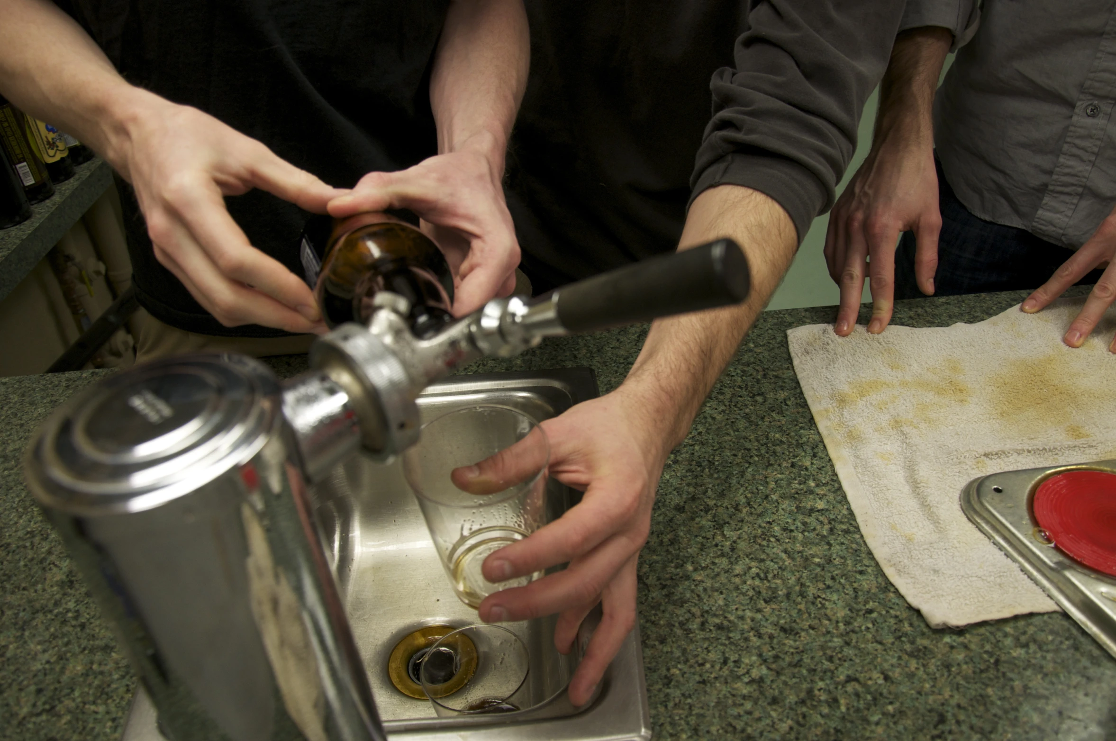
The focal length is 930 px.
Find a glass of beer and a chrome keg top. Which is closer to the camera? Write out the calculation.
Glass of beer: at (479, 490), depth ≈ 48.8 cm
Chrome keg top: at (153, 433), depth ≈ 29.2 cm
Depths: 29.2 < 48.8
Closer to the camera: chrome keg top
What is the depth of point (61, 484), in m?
0.286
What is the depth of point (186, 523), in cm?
29.1
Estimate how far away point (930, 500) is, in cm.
59.8
